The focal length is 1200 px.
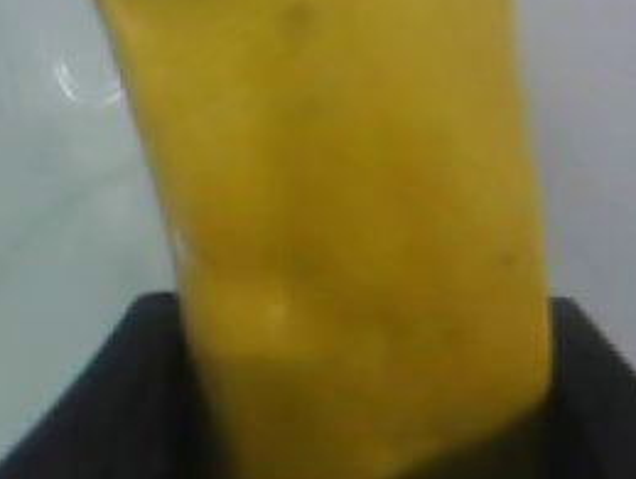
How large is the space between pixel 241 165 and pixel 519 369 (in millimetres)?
28

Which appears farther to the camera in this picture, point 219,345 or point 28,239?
point 28,239

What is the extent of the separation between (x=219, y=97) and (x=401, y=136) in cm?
1.2

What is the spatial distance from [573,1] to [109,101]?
91 mm

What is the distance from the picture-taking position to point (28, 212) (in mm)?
229

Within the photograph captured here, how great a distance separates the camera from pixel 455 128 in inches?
3.20

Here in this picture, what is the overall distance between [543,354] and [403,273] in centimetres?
2.3

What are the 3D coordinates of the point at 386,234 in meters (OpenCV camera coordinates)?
(0.005, 0.000, 0.084)

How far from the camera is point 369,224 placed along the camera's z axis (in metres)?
0.084

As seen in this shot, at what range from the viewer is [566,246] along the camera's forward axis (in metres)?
0.224

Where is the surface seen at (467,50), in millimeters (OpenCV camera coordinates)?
(10, -12, 79)

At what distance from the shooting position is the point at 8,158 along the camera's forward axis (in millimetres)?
230

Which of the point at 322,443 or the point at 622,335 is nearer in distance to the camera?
the point at 322,443

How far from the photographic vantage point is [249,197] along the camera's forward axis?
83 mm

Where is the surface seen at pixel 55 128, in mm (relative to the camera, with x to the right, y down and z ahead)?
(-50, -21, 232)

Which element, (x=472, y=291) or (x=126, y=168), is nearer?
(x=472, y=291)

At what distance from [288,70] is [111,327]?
0.153m

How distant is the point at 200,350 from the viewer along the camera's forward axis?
93 mm

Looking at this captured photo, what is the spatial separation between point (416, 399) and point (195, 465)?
0.088 ft

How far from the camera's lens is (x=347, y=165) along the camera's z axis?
0.081 m

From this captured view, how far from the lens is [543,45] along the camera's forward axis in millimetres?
219
